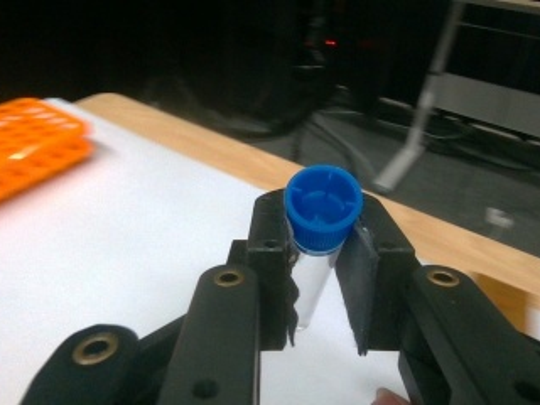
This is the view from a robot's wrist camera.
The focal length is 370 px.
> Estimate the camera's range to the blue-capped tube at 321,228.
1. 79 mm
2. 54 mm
1.
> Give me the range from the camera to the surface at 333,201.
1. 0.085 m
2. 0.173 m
1.
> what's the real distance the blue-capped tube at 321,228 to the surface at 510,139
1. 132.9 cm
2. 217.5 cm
2.
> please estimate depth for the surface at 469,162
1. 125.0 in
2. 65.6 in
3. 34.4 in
2.
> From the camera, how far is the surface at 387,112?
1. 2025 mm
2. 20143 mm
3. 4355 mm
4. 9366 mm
1.
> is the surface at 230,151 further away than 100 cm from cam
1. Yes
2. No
2.
